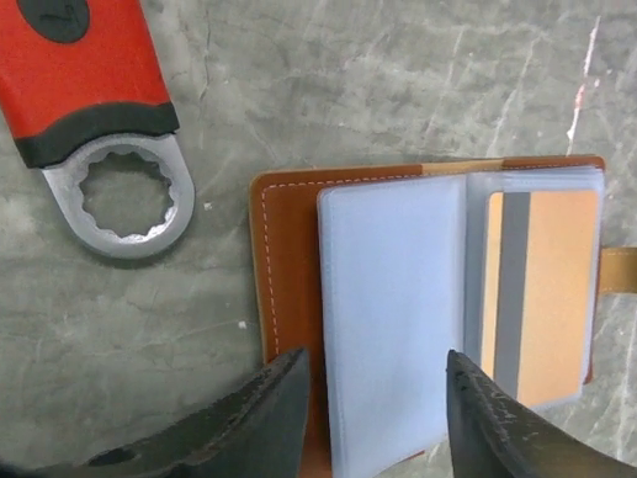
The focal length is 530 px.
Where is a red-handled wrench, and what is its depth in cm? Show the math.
Position in the image: (60, 54)
Edge pixels: (13, 138), (166, 89)
Apparent size = √((166 − 13)² + (138 − 89)²) = 161 px
Actual size ≈ 3.3 cm
Depth = focal length × actual size / apparent size = 530 × 3.3 / 161 = 10.9 cm
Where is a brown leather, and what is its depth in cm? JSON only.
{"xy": [282, 211], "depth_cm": 14.3}
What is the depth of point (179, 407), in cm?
15.3
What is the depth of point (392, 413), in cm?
17.1
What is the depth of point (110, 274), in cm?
13.6
